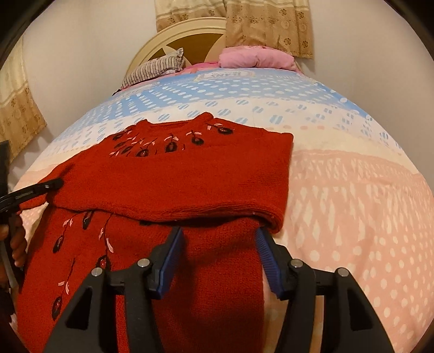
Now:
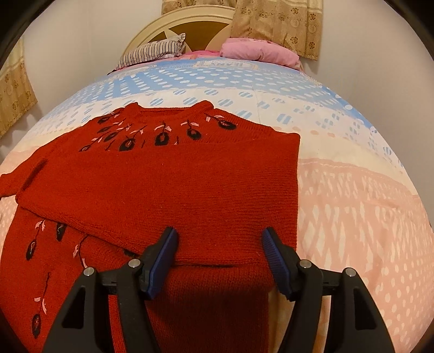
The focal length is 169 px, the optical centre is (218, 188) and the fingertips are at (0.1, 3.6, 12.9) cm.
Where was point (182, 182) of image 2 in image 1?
[189, 177]
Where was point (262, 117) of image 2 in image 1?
[257, 121]
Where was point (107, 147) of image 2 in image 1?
[125, 158]
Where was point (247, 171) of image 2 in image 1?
[242, 166]
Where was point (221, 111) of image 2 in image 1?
[220, 119]
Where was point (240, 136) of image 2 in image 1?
[236, 139]
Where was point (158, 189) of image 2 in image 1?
[170, 184]
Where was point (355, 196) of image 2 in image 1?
[344, 177]
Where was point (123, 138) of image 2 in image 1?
[137, 149]
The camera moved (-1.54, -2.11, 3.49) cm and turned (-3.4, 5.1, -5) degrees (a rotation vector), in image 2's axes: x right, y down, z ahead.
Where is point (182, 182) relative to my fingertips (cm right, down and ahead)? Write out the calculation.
Match in image 1: (189, 177)
Lens distortion: small
With the camera's turn undone = (189, 177) rotated by (3.4, -5.1, 5) degrees = (175, 163)
Parallax in y = 163 - 182 = -19 px
Pixels from centre = 163 - 188 = -25 px
Depth = (focal length × move down - pixels from centre × move ahead) / parallax = (169 × (-2.11) - (-25) × 3.49) / (-19) = (-356.59 - (-87.25)) / (-19) = -269.34 / (-19) = 14.2 cm
Right of the camera = (x - centre x) × depth / focal length = (182 - 218) × 14.2 / 169 = -3.0 cm
Down from the camera = (y - centre y) × depth / focal length = (182 - 188) × 14.2 / 169 = -0.5 cm
Offset = (right, down, depth) - fingertips = (-3.0, -0.5, 14.2) - (0.1, 3.6, 12.9) = (-3.1, -4.1, 1.3) cm
If I closed now, would that point be between the fingertips? no
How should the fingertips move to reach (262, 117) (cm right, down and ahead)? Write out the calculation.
Match in image 1: (257, 121)
Lens distortion: small
With the camera's turn undone = (257, 121) rotated by (3.4, -5.1, 5) degrees = (248, 114)
Parallax in x = 248 - 262 = -14 px
Pixels from centre = 248 - 218 = 30 px
Depth = (focal length × move right - pixels from centre × move ahead) / parallax = (169 × (-1.54) - 30 × 3.49) / (-14) = (-260.26 - 104.7) / (-14) = -364.96 / (-14) = 26.1 cm
Right of the camera ≈ 7.4 cm
Down from the camera ≈ -11.9 cm
Offset = (right, down, depth) - fingertips = (7.4, -11.9, 26.1) - (0.1, 3.6, 12.9) = (7.3, -15.5, 13.2) cm
If I closed now, would that point be between the fingertips? no
